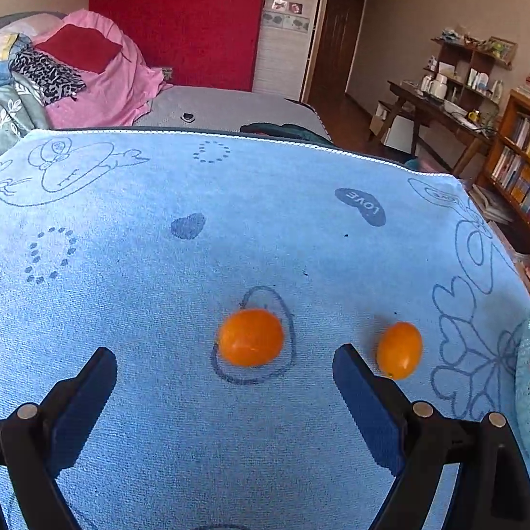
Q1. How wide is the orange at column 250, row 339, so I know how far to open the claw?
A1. Just about 40 millimeters.

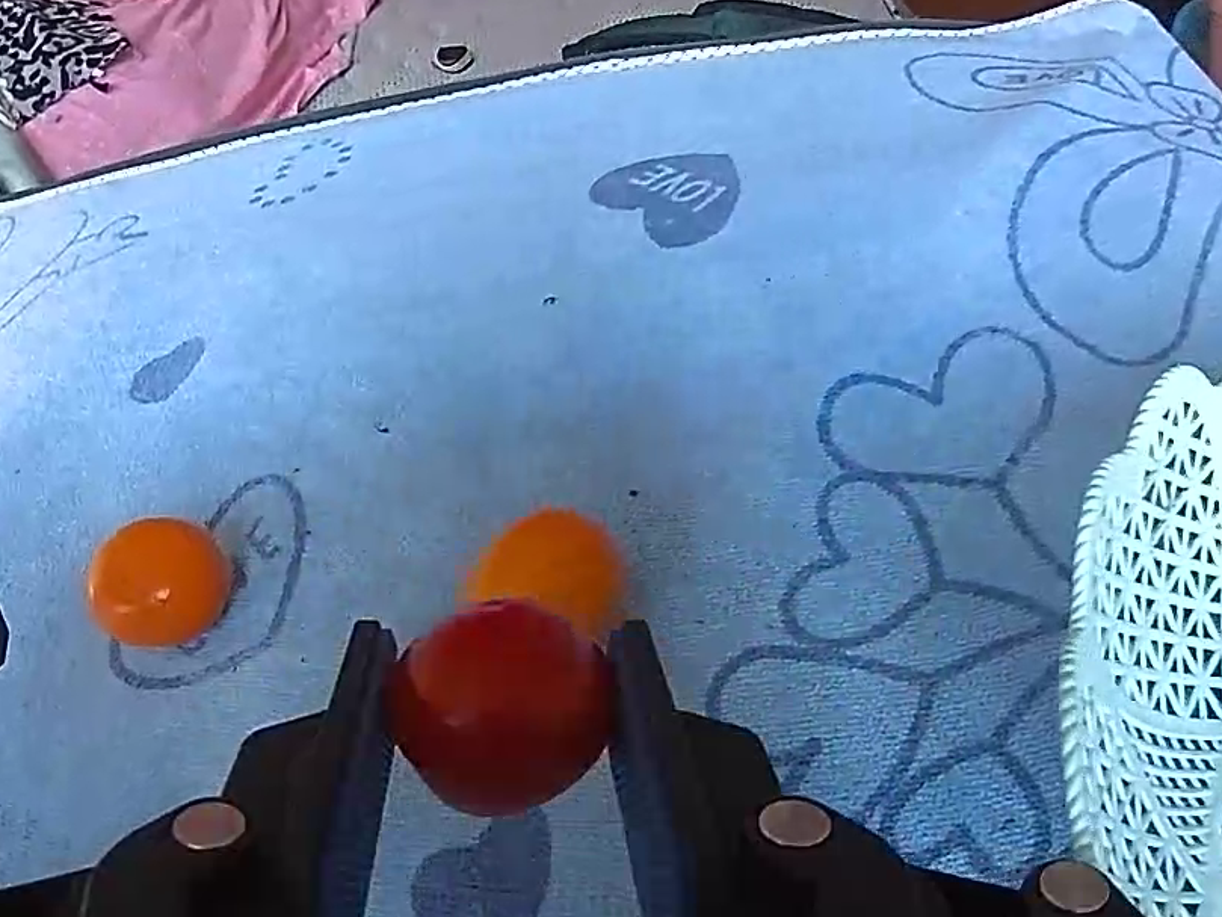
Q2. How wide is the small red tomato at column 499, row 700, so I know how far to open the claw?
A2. Just about 27 millimeters.

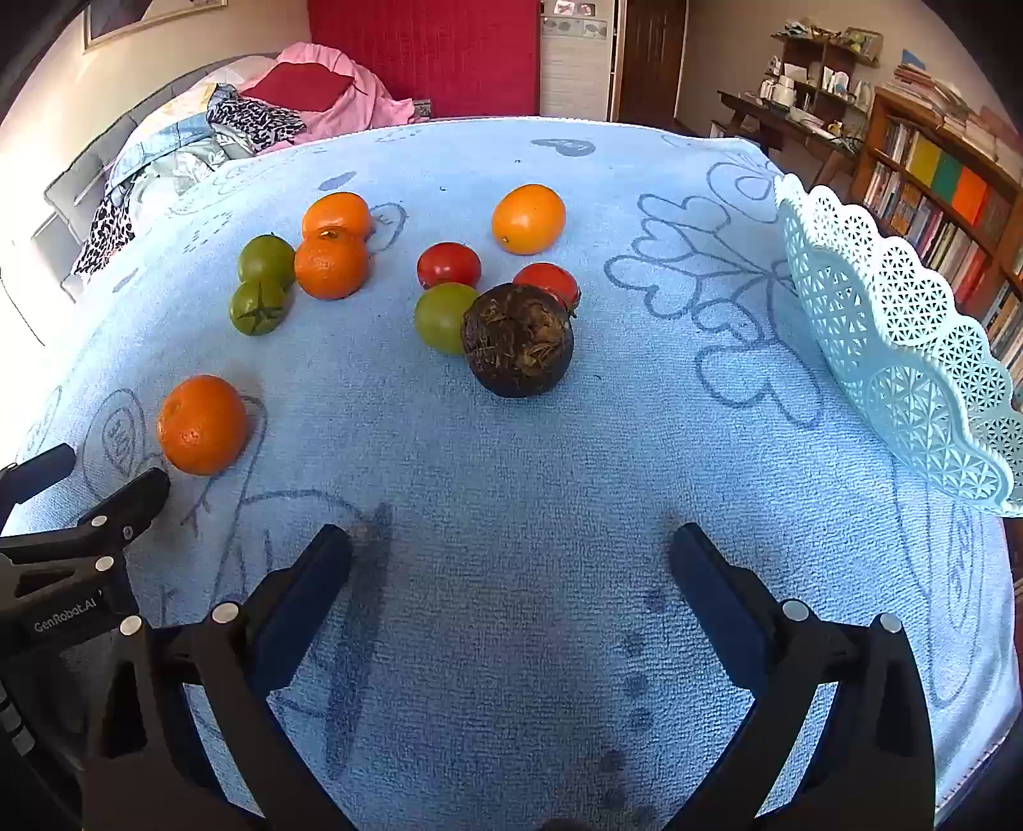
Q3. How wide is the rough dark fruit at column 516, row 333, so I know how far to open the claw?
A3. Just about 36 millimeters.

